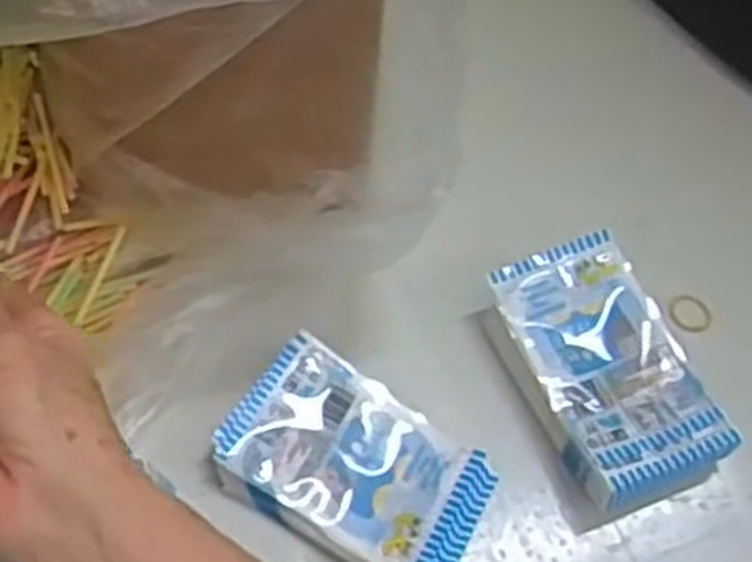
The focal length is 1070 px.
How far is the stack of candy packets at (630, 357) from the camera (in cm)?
50.6
